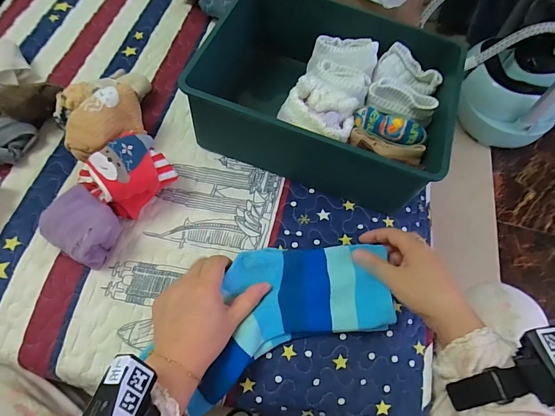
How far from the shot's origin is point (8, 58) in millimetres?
502

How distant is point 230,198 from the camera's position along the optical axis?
1.539 ft

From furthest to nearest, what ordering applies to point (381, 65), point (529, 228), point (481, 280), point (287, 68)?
point (529, 228)
point (481, 280)
point (287, 68)
point (381, 65)

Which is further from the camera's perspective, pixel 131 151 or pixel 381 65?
pixel 381 65

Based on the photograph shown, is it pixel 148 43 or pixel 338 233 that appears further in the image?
pixel 148 43

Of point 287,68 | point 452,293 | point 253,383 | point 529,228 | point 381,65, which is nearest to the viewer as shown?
point 452,293

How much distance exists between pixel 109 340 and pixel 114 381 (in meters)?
0.143

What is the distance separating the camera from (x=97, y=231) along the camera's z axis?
0.381 meters

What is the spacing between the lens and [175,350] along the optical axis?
33.8 cm

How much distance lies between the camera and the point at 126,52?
570 mm

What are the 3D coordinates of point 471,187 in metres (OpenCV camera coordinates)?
(0.540, -0.057, 1.032)

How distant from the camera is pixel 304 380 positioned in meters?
0.393

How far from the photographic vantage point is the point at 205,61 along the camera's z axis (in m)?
0.429

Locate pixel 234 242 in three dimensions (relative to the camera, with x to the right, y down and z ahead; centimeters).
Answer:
(-5.1, 4.1, 44.3)

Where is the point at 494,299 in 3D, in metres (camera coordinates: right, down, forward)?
(0.258, 0.109, 0.440)

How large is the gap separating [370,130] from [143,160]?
0.273 meters

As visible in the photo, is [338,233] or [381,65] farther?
[381,65]

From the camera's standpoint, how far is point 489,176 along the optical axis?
3.517ft

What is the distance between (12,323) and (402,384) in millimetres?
426

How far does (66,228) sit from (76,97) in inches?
6.82

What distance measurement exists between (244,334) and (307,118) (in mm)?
258

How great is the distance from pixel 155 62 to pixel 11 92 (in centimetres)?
19.6

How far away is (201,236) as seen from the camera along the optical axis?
442 millimetres
